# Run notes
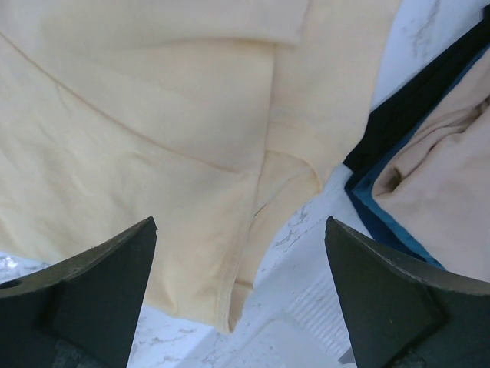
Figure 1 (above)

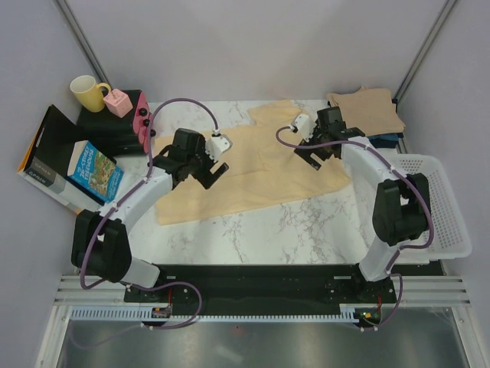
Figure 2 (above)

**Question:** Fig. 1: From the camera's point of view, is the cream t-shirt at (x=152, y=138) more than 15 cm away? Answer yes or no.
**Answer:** yes

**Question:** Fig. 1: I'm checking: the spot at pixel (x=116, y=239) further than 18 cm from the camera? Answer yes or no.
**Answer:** no

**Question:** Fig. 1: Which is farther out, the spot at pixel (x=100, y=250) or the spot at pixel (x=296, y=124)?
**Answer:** the spot at pixel (x=296, y=124)

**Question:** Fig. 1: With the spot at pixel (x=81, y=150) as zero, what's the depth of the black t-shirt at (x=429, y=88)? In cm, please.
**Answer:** 8.0 cm

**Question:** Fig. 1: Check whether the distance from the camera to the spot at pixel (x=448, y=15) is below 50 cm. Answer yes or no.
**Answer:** yes

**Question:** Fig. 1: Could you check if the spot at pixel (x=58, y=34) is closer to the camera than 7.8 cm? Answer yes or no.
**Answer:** no

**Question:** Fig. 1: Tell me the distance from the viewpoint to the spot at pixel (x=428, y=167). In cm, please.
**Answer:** 24.1 cm

